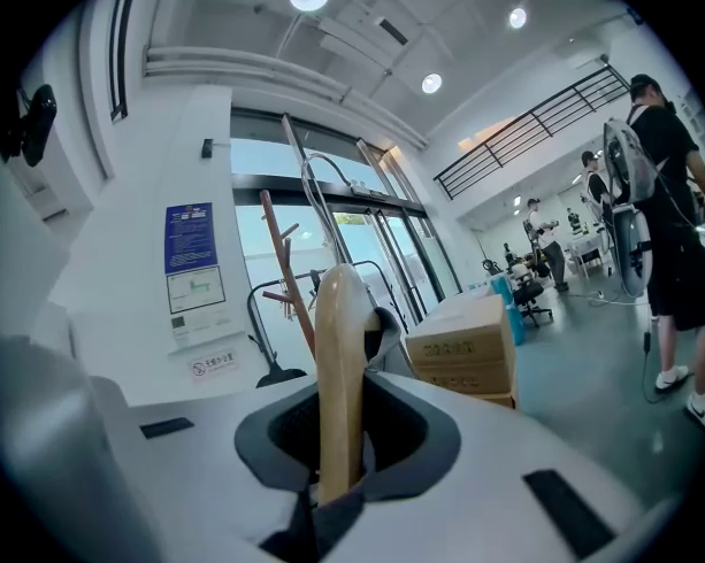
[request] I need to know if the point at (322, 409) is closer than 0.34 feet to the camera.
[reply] Yes.
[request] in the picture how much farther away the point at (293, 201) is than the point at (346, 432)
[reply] It's 5.4 feet deeper.
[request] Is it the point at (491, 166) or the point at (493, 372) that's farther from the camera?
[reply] I'd go with the point at (491, 166).
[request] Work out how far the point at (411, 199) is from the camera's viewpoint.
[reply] Somewhere near 11.3 feet.
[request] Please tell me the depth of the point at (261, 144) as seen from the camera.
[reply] About 5.8 feet.
